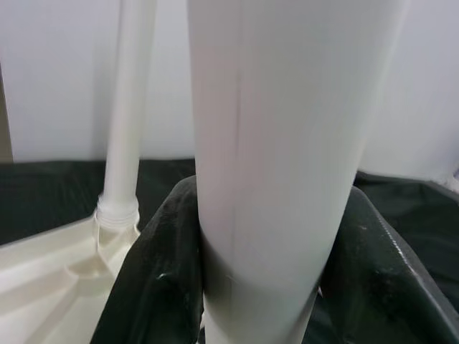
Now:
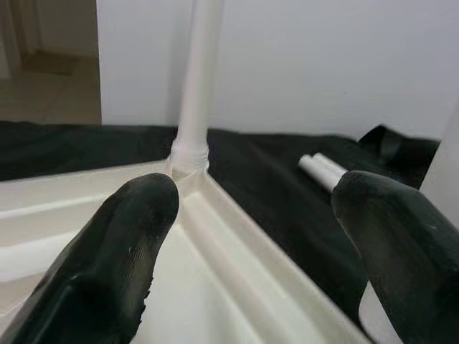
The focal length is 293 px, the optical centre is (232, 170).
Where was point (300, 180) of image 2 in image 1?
hidden
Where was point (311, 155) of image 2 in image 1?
hidden
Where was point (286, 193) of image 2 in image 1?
hidden
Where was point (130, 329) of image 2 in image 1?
on the gripper
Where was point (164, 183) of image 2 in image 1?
on the gripper
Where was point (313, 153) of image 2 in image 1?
hidden
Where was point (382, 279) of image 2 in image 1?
on the gripper
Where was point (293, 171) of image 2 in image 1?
hidden
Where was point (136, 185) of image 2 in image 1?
on the gripper
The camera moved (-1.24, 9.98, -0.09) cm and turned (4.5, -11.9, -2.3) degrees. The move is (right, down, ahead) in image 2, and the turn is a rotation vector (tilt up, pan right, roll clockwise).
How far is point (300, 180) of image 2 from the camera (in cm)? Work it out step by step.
In image 1: hidden, so can't triangulate
Depth ≈ 48.5 cm
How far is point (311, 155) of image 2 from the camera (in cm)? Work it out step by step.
In image 1: hidden, so can't triangulate
Depth ≈ 59.8 cm
